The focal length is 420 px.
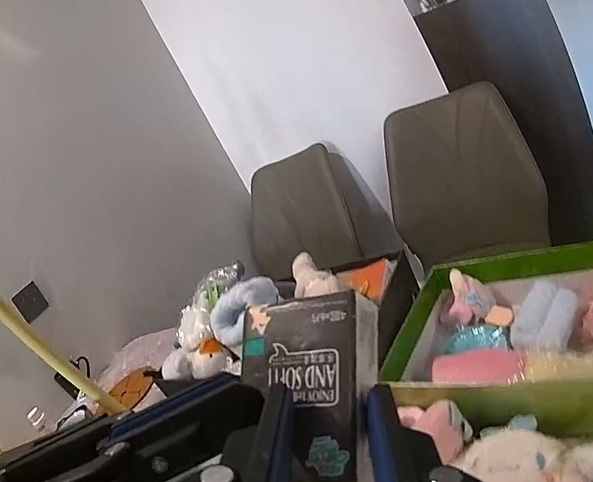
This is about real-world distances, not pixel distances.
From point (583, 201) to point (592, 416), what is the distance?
1.095m

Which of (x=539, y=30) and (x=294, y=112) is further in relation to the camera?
(x=294, y=112)

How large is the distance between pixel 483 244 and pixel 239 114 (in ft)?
3.173

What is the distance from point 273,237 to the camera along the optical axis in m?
1.529

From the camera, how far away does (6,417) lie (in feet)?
2.492

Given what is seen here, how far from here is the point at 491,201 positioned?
1.081m

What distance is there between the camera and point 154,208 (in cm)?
130.2

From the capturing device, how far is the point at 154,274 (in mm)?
1248

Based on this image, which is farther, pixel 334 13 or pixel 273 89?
pixel 273 89

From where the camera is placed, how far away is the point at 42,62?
1041 millimetres

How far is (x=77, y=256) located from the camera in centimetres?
105.8

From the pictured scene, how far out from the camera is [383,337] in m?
0.386

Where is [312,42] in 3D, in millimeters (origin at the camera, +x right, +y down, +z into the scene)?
(42, -646, 1240)

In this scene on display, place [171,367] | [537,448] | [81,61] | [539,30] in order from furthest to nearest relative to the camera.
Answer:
[81,61] > [539,30] > [171,367] > [537,448]

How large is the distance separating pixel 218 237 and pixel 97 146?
1.800 ft

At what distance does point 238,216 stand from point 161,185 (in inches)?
13.75

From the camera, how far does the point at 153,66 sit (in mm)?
1397

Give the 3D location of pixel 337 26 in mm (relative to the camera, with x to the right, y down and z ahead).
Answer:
(116, -679, 1178)

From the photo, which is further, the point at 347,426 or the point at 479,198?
the point at 479,198

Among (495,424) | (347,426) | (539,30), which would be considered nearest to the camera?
(347,426)

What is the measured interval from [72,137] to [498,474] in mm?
1297

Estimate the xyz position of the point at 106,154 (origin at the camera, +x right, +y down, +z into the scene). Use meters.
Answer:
(-0.598, -0.284, 1.198)

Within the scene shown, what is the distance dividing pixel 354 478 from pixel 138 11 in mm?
1732
